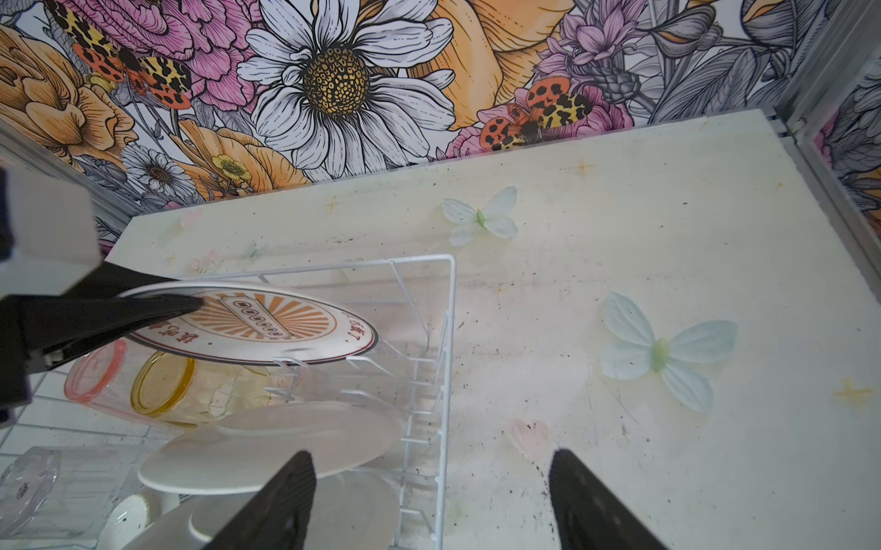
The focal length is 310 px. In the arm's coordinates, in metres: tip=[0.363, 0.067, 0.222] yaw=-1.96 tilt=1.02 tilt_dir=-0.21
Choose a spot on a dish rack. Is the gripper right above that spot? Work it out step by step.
Dish rack: pixel (414, 323)
Spot straight below the gripper: (496, 477)
Offset right in the picture ~ -0.079 m
Offset up in the picture ~ 0.148 m
Picture right, in the arm's axes = (cos(yaw), sin(yaw)) = (cos(-1.96), sin(-1.96)) = (-0.379, -0.925)
Picture up, in the arm's axes = (-sin(yaw), cos(yaw)) = (0.925, -0.379)
Move = offset right * picture right + offset up * picture up = -0.079 * (-0.379, -0.925) + 0.148 * (0.925, -0.379) = (0.167, 0.017) m
Goal = tip + move = (0.363, 0.067) + (0.167, 0.017) = (0.530, 0.084) m
Distance to move = sqrt(0.167**2 + 0.017**2) = 0.168 m
Lined up (within 0.02 m)? 0.168 >= 0.02, so no
